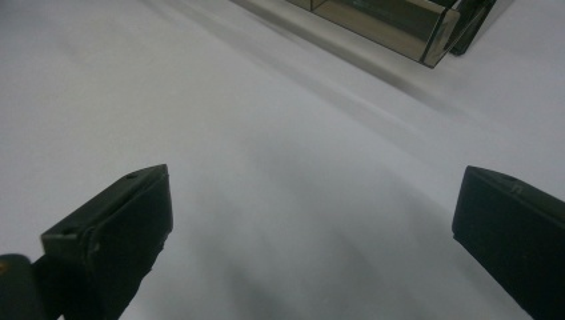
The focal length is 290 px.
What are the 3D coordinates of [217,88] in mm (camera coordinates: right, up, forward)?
(-40, 45, 183)

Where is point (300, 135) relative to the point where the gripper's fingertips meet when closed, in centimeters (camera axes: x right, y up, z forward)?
(0.1, 2.0, 5.0)

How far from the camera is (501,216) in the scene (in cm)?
6.8

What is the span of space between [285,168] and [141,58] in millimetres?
133

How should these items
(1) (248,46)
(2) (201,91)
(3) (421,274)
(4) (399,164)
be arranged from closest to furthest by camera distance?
(3) (421,274) < (4) (399,164) < (2) (201,91) < (1) (248,46)

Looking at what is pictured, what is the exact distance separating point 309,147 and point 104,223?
112 millimetres

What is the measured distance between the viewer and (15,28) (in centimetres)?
21.8

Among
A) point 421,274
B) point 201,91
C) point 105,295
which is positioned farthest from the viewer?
point 201,91

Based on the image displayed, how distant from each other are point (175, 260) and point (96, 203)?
2.64 inches

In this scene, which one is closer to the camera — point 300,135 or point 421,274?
point 421,274

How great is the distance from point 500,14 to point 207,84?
0.234 m

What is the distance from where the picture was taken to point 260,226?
0.440 ft

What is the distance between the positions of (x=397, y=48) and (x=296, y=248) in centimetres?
11.6

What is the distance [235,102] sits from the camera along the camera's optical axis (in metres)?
0.176

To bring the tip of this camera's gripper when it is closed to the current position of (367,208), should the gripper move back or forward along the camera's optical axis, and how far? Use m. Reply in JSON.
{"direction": "forward", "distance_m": 0.026}

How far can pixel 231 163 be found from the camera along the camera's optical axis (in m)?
0.153

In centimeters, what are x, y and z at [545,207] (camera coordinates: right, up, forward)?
(5.6, -1.0, 6.1)

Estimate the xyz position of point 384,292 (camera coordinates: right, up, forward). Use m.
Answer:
(0.042, -0.054, 0.118)

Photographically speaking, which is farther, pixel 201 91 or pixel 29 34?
pixel 29 34

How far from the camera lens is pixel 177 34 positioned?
21.4 cm

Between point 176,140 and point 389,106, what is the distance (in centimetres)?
12.6

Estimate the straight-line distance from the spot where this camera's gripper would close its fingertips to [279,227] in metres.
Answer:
0.034

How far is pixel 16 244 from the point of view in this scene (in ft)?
0.424

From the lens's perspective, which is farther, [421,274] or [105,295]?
[421,274]

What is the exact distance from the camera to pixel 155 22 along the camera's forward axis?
22.3cm

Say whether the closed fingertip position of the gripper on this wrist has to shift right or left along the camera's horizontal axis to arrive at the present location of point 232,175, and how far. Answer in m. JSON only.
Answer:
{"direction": "left", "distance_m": 0.034}

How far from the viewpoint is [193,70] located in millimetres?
192
